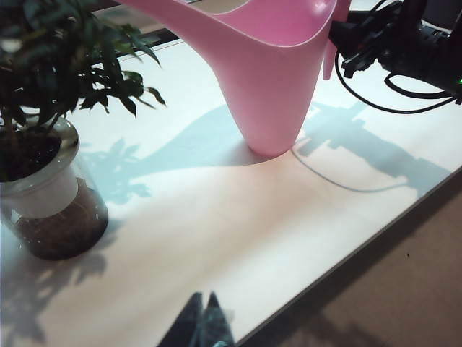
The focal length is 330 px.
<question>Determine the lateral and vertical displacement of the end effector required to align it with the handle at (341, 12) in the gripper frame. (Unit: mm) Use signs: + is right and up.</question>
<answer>(+130, +57)</answer>
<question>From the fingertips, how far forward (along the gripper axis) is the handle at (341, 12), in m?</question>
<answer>0.377</answer>
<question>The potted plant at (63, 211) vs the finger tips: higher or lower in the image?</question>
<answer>higher</answer>
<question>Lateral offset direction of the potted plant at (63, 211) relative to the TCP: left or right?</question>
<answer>left</answer>
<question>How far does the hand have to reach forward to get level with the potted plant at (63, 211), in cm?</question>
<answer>21.7</answer>
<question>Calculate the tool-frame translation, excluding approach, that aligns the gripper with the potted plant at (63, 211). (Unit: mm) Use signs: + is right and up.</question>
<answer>(-175, -122)</answer>
